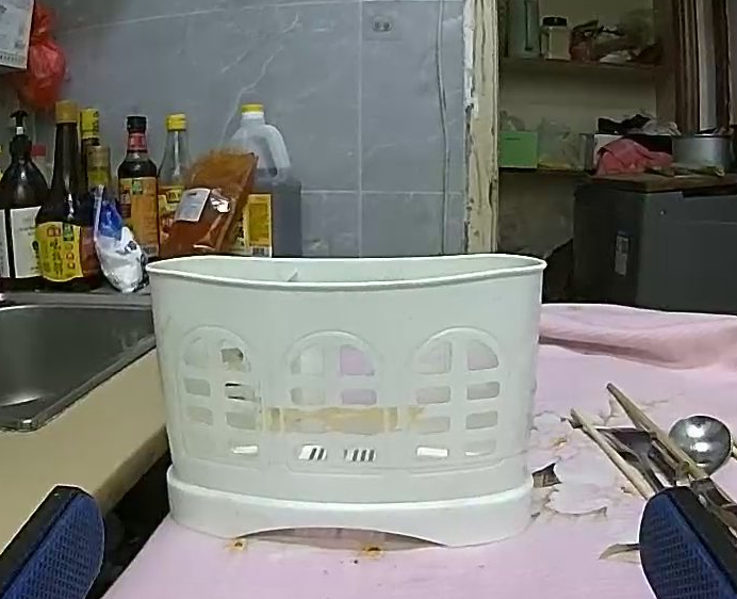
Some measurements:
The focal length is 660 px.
How far do you reckon the surface at (662, 423) is from the surface at (165, 252)?
(A) 37.3 centimeters
(B) 19.5 centimeters
(C) 71.3 centimeters
(D) 136.3 centimeters
(C)
Roughly how far is the surface at (533, 361) from the surface at (625, 256) in the actual scene?
(A) 185.2 centimeters
(B) 49.1 centimeters
(C) 119.0 centimeters
(D) 76.5 centimeters
(C)
How far from the camera would you say the surface at (533, 361) is?
(A) 47.5 centimeters
(B) 29.7 centimeters
(C) 76.0 centimeters
(B)
Would the surface at (529, 296) be more than 38 centimeters from the camera in this shot?
(A) No
(B) Yes
(A)
